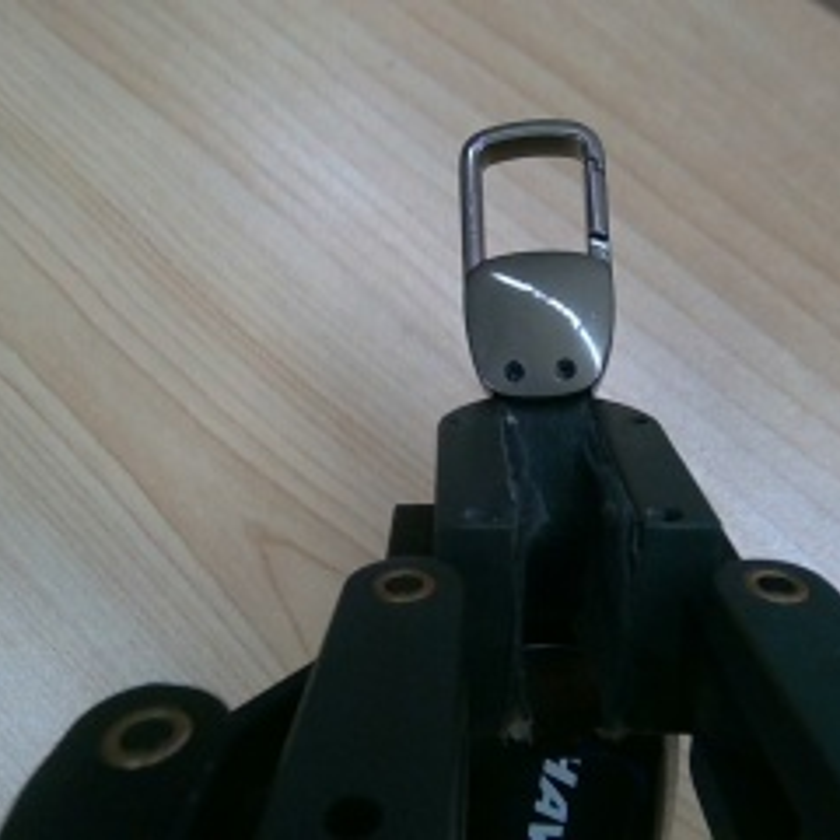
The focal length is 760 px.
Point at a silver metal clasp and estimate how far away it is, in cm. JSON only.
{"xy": [537, 292], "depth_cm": 8.3}
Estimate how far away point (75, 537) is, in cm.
16.4
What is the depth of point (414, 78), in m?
0.193
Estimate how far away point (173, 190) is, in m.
0.185
